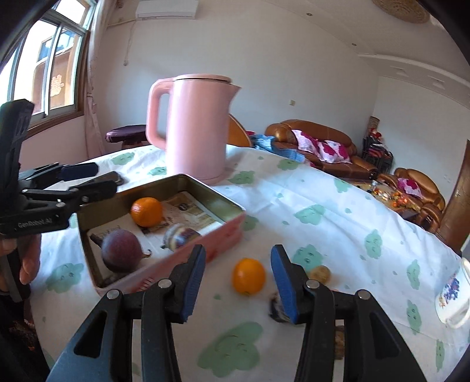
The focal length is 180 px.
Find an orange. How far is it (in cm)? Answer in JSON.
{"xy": [249, 276], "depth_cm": 16.7}
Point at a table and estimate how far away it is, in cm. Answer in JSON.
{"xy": [323, 205], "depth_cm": 33.1}
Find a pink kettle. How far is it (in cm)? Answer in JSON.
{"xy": [197, 129], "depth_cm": 31.6}
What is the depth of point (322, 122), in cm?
282.0
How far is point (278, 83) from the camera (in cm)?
224.4
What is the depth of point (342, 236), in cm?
27.7
